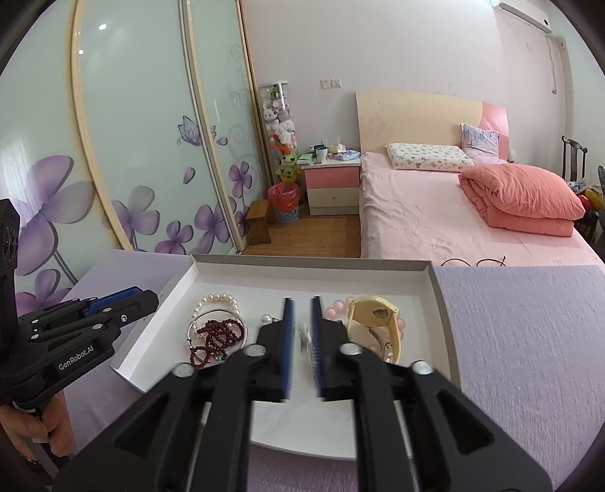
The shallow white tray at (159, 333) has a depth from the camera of 0.24 m.
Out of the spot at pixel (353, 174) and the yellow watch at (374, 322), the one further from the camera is the spot at pixel (353, 174).
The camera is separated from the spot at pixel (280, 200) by 1.84 m.
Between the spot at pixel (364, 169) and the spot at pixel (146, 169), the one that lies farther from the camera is the spot at pixel (364, 169).
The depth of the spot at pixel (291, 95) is 1.77 m.
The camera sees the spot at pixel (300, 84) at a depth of 1.70 m.
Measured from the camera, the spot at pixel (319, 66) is 1.57 m away.
